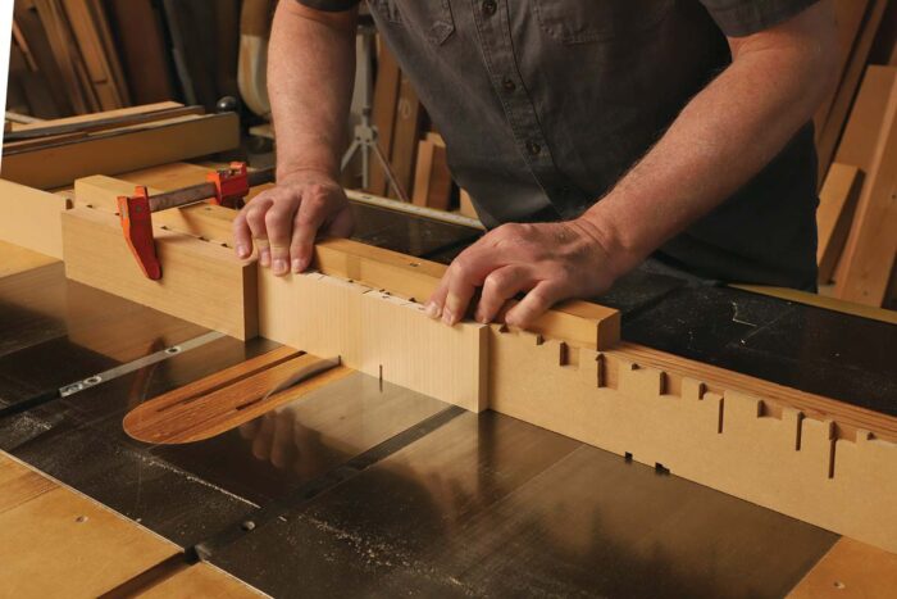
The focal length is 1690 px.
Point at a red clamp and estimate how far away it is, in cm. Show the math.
Location: (140, 231)
Endpoints: (135, 189), (153, 280)
Size in pixels = √((153 - 135)² + (280 - 189)²) = 93 px
Real size ≈ 8.2 cm
Distance = focal length · real size / size in pixels = 1690 · 8.2 / 93 = 149.0 cm
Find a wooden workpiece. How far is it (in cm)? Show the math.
Location: (183, 272)
Endpoints: (63, 236), (255, 305)
Size in pixels = √((255 - 63)² + (305 - 236)²) = 204 px
Real size ≈ 18.2 cm
Distance = focal length · real size / size in pixels = 1690 · 18.2 / 204 = 150.8 cm
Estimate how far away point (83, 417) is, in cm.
131.2
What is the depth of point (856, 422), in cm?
115.3
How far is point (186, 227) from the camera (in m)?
1.551
